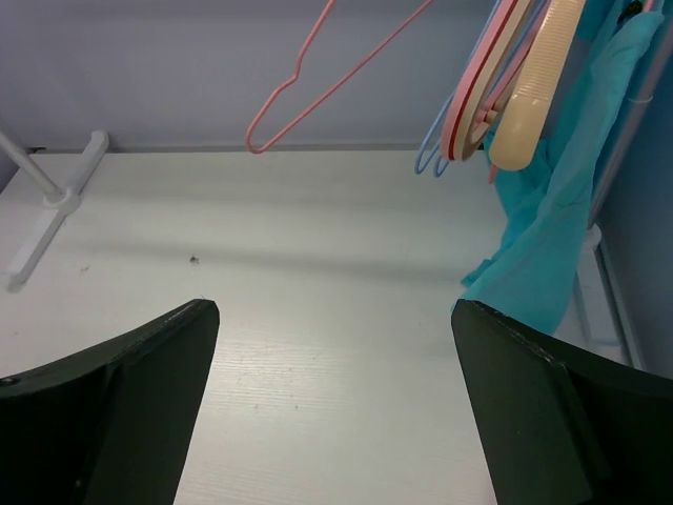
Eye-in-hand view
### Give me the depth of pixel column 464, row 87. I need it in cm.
23.5 centimetres

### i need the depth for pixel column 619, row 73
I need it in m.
0.248 metres

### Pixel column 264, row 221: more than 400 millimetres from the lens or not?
Yes

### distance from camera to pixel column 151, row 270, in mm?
685 millimetres

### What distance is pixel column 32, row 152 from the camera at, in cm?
94.4 centimetres

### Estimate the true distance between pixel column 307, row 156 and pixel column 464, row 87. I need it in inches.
22.7 inches

